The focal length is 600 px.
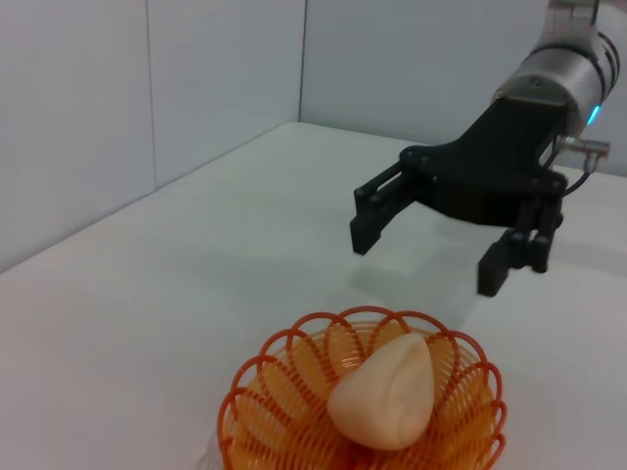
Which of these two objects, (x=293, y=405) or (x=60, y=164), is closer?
(x=293, y=405)

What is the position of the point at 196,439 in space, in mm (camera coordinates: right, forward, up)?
(-61, 334, -112)

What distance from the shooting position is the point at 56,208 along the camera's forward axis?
0.505 m

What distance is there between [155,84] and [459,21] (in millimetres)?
439

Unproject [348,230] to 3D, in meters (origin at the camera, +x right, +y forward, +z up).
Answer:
(0.041, 0.594, 0.007)

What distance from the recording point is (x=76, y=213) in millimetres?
531

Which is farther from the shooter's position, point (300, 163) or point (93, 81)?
point (300, 163)

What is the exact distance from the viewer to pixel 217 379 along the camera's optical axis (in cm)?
37.9

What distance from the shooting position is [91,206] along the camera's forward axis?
54.6 centimetres

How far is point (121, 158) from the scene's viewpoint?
1.860 ft

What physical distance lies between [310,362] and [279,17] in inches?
22.80

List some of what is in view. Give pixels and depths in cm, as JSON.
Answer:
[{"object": "pastry", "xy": [384, 395], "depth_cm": 30.0}, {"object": "basket", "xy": [257, 376], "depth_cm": 30.9}]

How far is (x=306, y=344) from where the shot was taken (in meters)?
0.339

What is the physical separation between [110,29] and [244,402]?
0.360 metres

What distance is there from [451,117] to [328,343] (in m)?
0.597

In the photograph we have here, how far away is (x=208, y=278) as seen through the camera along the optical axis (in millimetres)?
487

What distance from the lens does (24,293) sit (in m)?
0.448

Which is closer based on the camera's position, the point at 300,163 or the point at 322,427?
the point at 322,427
